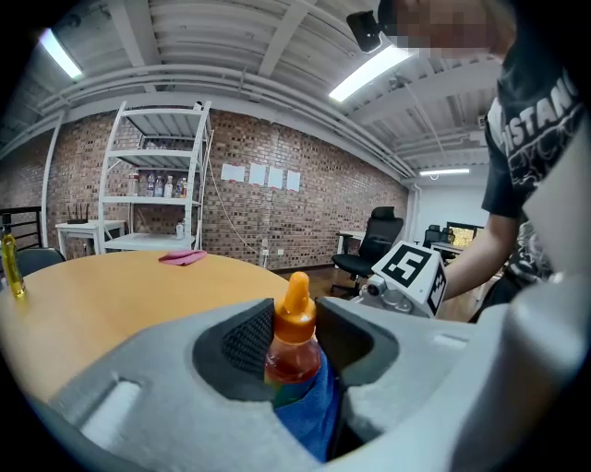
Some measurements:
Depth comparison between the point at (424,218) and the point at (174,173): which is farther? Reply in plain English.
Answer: The point at (424,218), I'd say.
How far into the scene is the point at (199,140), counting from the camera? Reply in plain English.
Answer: Roughly 0.94m from the viewpoint.
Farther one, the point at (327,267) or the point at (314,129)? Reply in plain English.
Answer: The point at (327,267) is more distant.
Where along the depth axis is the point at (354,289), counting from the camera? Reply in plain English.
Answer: Roughly 1.66m from the viewpoint.
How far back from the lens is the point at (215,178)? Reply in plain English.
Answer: Approximately 1.57m.
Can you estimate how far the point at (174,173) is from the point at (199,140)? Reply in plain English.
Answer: I'd say 0.76m.
